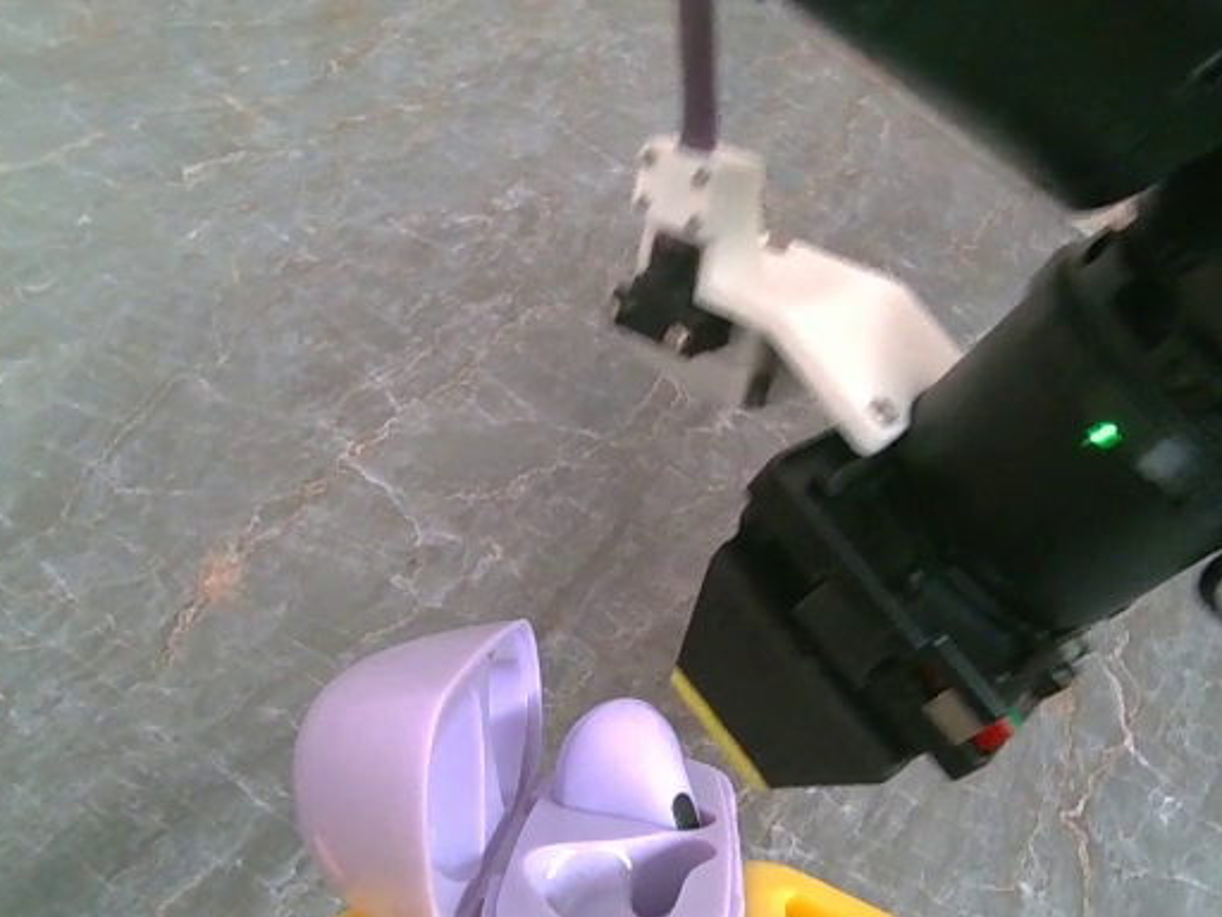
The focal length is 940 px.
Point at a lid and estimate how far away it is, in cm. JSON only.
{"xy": [418, 746], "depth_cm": 6.6}
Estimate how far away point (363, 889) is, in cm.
6.8
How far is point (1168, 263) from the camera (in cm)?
13.8
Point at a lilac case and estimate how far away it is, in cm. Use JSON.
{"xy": [605, 913], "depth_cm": 7.7}
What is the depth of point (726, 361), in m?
0.203
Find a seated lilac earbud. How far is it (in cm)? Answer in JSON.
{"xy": [621, 765], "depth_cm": 8.6}
